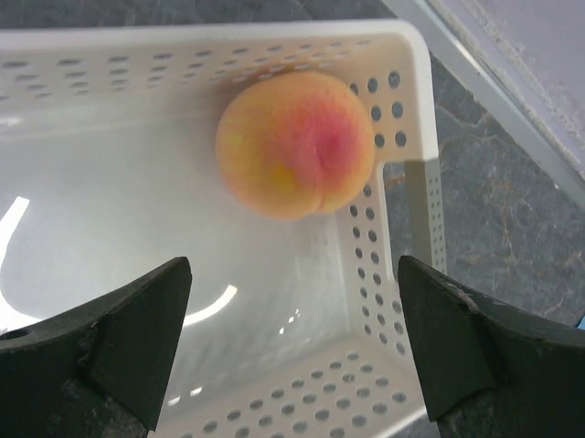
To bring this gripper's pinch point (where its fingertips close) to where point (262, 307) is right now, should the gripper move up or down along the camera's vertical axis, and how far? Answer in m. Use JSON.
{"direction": "down", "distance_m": 0.040}

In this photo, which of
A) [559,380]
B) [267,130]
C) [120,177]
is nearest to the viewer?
[559,380]

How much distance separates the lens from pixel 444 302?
103 mm

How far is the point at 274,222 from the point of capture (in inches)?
9.04

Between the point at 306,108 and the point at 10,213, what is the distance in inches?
5.78

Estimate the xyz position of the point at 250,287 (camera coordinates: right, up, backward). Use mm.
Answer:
(-30, -45, -230)

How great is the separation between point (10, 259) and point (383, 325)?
0.213m

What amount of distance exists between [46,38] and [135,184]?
0.308ft

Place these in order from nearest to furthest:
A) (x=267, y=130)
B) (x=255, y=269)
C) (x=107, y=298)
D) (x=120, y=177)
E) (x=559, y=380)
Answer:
(x=559, y=380)
(x=107, y=298)
(x=267, y=130)
(x=120, y=177)
(x=255, y=269)

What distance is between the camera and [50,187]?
6.74 inches

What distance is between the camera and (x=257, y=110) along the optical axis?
6.18 inches

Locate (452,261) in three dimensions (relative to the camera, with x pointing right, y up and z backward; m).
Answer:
(0.138, -0.039, -0.319)

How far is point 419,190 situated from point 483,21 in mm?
193

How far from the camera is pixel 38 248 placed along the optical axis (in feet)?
0.568

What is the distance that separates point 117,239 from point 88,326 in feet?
0.393

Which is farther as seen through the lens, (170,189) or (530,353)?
(170,189)

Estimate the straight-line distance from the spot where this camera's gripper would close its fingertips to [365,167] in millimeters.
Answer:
64

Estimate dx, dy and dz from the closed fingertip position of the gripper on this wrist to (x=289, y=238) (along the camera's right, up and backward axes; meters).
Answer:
(-0.003, 0.006, -0.087)

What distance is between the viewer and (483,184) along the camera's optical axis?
32.2 centimetres

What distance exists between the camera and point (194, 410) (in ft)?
0.723

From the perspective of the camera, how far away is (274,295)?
23.9 centimetres

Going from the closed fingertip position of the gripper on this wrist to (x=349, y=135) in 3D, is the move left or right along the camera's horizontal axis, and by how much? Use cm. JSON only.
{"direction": "right", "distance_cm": 2.6}

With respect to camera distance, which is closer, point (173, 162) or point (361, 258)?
point (173, 162)

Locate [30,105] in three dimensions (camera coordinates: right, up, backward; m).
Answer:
(-0.118, 0.050, -0.156)

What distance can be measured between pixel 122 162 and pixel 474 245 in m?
0.299

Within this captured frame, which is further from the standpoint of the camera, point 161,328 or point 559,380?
point 161,328

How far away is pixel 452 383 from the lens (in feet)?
0.321
